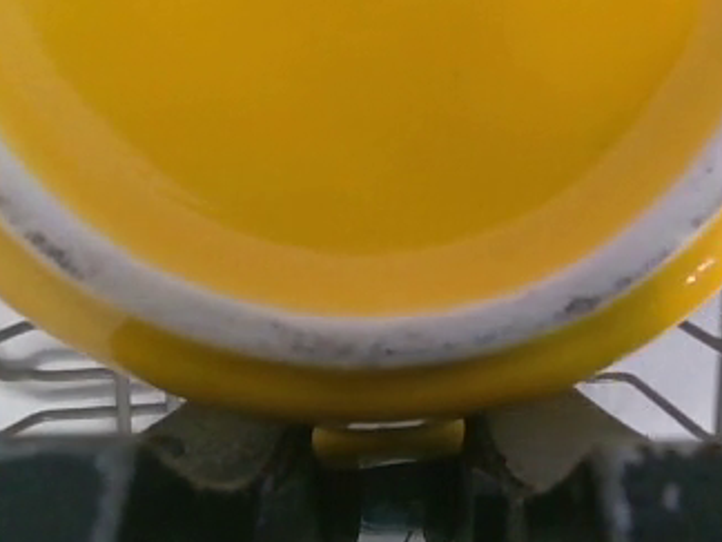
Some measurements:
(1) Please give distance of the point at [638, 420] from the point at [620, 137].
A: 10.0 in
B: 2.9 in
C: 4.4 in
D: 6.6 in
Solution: A: 10.0 in
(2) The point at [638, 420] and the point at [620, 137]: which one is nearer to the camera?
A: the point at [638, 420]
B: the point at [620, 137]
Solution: B: the point at [620, 137]
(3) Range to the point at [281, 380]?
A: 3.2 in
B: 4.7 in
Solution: A: 3.2 in
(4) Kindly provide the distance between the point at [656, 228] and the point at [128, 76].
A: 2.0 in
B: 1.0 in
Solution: A: 2.0 in
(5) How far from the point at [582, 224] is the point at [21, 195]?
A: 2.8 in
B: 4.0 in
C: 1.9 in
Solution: C: 1.9 in
